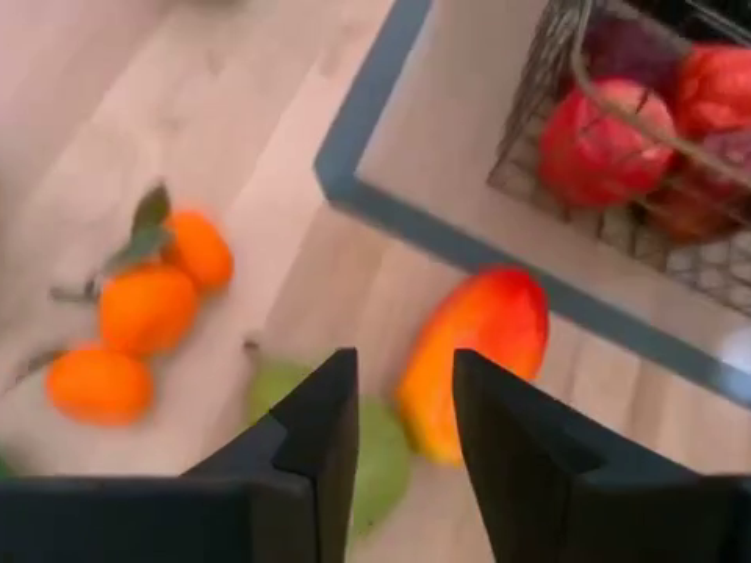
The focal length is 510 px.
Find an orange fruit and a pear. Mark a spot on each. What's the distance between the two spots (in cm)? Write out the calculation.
Orange fruit: at (97, 383), depth ≈ 21.3 cm
Pear: at (279, 372), depth ≈ 25.0 cm
Difference across the image ≈ 7.1 cm
Depth difference = 25.0 - 21.3 = 3.7 cm
Straight-line distance = √(difference across the image² + depth difference²) = √(7.1² + 3.7²) = 8.0 cm
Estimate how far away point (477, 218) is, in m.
0.336
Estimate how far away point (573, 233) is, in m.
0.352
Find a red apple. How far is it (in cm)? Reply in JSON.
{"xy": [601, 164], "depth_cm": 30.1}
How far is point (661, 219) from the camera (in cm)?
33.6
